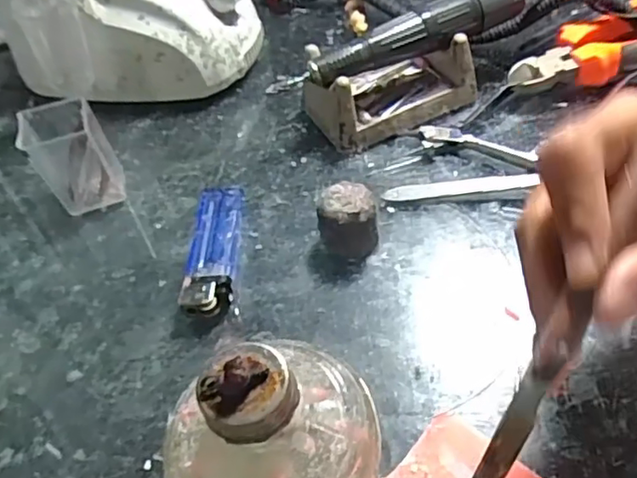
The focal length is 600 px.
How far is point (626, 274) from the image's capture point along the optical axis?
0.546 ft

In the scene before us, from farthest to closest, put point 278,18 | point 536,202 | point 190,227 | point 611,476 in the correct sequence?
point 278,18 → point 190,227 → point 611,476 → point 536,202

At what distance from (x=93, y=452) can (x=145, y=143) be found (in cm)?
20.4

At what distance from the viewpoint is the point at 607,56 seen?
1.221 feet

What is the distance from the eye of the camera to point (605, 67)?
366mm

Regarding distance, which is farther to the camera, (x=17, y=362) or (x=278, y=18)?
(x=278, y=18)

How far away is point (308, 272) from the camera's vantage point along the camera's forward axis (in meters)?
0.314

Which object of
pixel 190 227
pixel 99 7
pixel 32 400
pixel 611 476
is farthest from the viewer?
pixel 99 7

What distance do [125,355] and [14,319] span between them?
65 mm

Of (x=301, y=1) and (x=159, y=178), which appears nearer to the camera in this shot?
(x=159, y=178)

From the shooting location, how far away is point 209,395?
189 mm

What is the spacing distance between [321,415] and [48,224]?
9.03 inches

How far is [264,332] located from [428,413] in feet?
0.285

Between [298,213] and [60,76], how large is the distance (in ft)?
0.558

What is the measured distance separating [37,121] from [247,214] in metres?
0.121

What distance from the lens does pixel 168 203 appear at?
1.195 ft

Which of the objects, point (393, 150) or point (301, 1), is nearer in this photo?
point (393, 150)

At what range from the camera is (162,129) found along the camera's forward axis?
412 millimetres

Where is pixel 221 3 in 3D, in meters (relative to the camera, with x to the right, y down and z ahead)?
(-0.059, -0.149, 0.406)

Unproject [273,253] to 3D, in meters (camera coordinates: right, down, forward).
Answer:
(-0.023, 0.008, 0.327)

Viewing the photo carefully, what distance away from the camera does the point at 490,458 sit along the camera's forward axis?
162 mm

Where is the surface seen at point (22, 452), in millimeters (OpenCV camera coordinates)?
(-124, 91, 271)

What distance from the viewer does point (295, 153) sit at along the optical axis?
1.242ft
